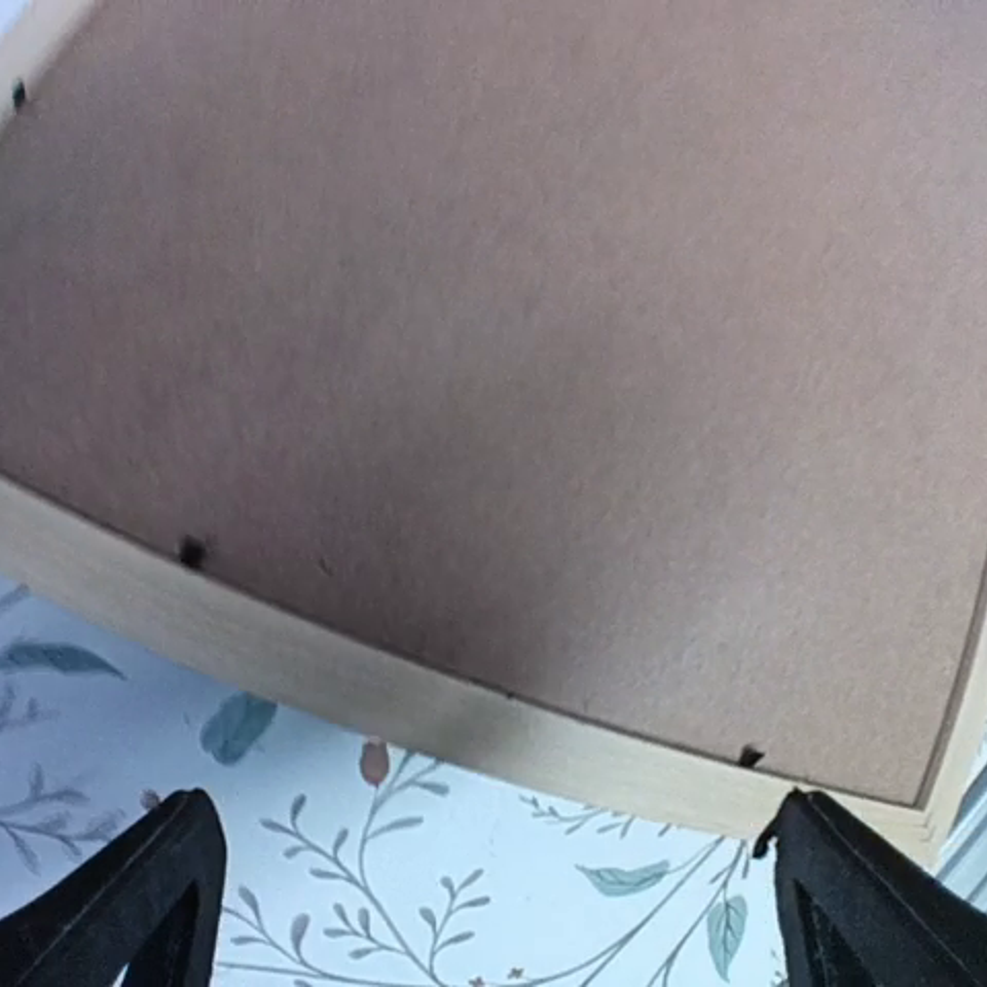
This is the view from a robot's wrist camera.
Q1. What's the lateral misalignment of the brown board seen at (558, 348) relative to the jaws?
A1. About 1.3 centimeters right, I think.

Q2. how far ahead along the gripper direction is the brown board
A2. That'd be 9.2 centimeters.

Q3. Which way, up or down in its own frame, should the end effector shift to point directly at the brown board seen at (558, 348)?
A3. You'd move up.

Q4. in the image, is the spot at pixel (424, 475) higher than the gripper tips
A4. Yes.

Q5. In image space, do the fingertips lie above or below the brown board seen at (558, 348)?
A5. In the photo, the fingertips are below the brown board seen at (558, 348).

